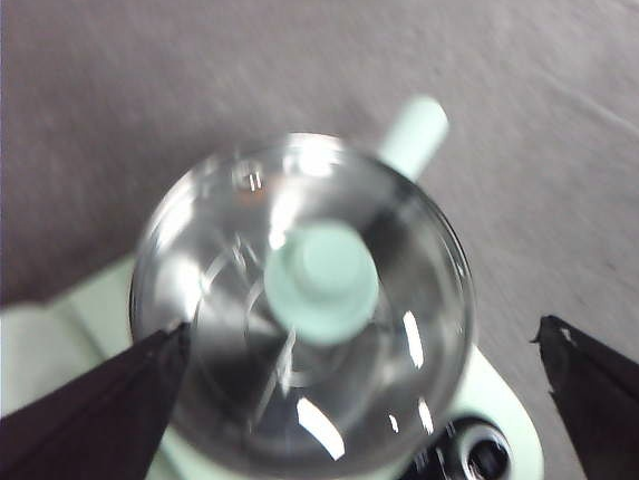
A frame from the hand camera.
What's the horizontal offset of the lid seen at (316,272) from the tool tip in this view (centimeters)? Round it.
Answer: Left by 2 centimeters
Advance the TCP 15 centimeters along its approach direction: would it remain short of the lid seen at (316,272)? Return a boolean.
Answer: False
